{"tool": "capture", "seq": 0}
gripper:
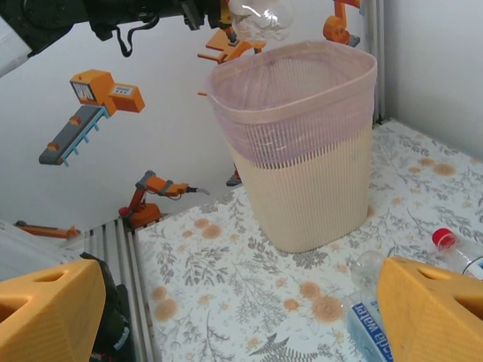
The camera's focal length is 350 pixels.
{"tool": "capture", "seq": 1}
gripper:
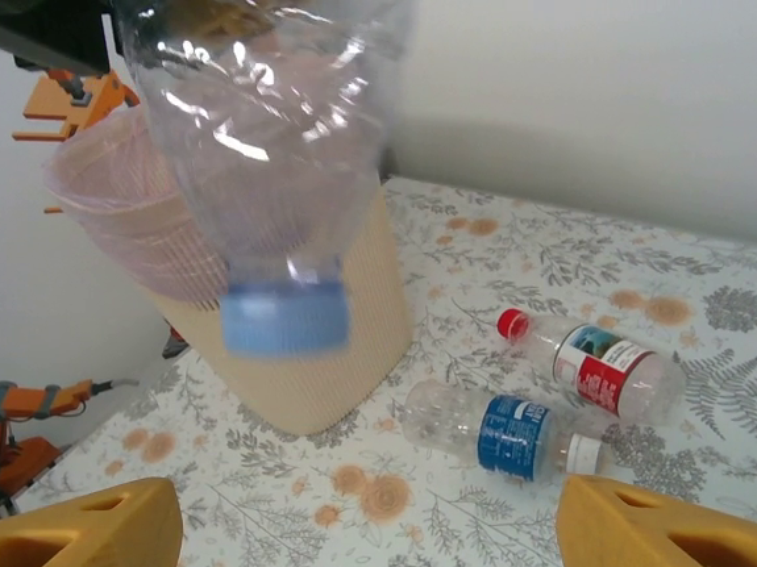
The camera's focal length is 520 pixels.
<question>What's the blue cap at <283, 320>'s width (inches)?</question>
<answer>Around 0.7 inches, I'd say.</answer>
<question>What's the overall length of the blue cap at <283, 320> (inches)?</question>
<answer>Best guess, 1.2 inches.</answer>
